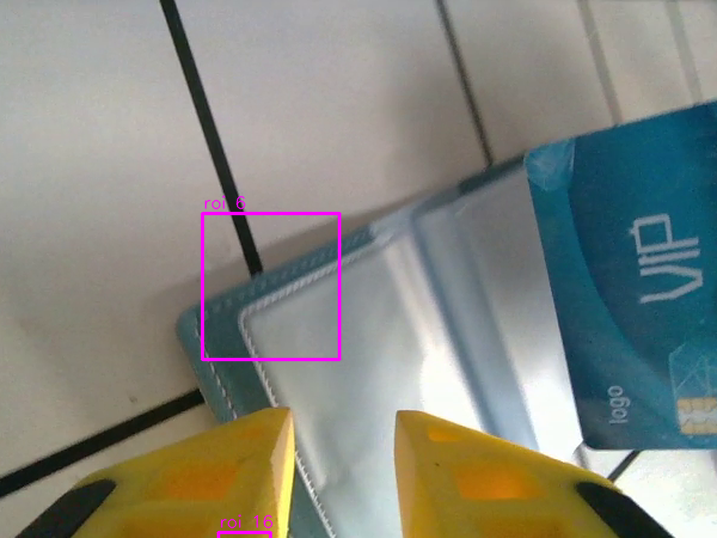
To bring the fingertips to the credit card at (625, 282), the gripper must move 6.6 centimetres right, 1.9 centimetres up and 2.8 centimetres forward.
